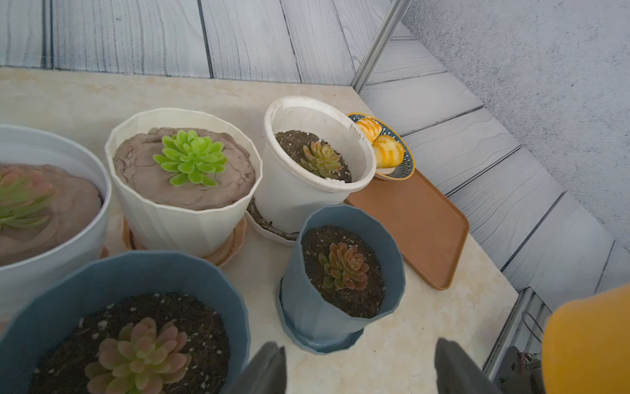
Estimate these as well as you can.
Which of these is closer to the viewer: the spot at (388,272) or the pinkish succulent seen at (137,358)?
The pinkish succulent seen at (137,358) is in front.
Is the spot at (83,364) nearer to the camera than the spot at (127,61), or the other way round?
That's the spot at (83,364).
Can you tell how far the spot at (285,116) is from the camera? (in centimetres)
42.3 cm.
